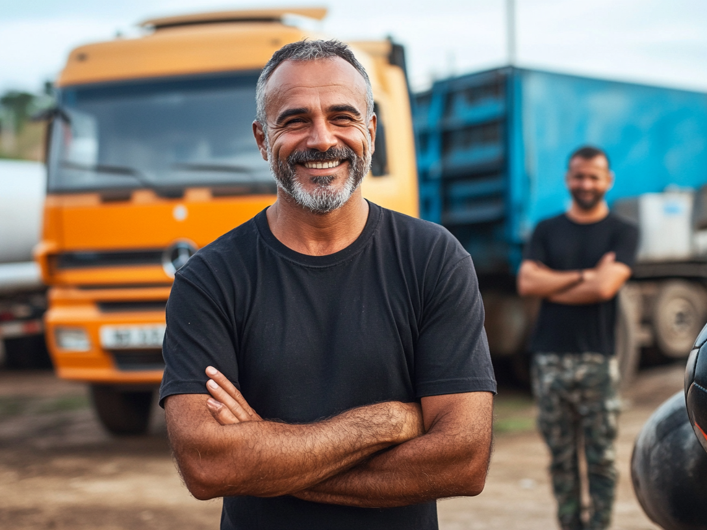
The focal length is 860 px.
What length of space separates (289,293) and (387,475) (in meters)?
0.45

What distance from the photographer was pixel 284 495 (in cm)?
193

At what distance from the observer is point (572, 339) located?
425 cm

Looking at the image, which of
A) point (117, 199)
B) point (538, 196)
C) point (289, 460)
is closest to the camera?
point (289, 460)

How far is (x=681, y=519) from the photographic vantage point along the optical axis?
2.31 metres

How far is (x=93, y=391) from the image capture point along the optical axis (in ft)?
23.0

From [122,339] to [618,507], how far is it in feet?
11.3

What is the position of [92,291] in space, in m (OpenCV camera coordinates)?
(-1.88, 0.19, 6.16)

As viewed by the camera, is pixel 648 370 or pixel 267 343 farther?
pixel 648 370

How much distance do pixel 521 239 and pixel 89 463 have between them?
415 cm

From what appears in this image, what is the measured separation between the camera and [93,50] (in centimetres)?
612

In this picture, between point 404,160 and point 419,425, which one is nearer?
point 419,425

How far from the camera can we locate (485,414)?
193 cm

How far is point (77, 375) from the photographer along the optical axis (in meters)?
6.22

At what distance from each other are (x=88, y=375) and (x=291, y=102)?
15.5 feet

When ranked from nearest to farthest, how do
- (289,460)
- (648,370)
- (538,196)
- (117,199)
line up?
1. (289,460)
2. (117,199)
3. (538,196)
4. (648,370)

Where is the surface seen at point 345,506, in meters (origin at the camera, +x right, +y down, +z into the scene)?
(-0.02, 0.53, 1.90)

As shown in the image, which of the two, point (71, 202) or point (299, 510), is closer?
point (299, 510)

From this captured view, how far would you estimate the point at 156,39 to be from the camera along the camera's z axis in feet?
19.8

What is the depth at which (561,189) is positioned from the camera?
26.8 feet

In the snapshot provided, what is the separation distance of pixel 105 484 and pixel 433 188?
4.49 m

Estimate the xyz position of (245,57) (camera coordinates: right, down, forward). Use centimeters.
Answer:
(-74, -142, 587)

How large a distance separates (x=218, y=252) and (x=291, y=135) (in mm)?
315
